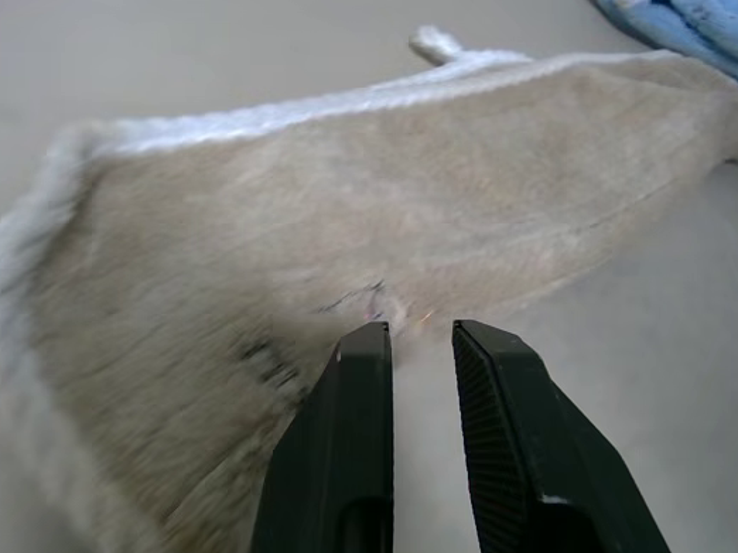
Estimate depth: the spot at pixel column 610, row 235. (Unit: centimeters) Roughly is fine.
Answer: 19
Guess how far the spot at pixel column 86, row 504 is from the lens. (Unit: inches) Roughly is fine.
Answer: 3
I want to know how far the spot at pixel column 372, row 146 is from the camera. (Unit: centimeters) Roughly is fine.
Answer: 16
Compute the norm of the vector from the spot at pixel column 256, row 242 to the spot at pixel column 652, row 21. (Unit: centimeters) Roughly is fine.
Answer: 37
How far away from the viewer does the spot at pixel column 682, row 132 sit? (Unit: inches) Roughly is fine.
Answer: 9
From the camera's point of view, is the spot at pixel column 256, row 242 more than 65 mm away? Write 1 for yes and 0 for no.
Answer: 1
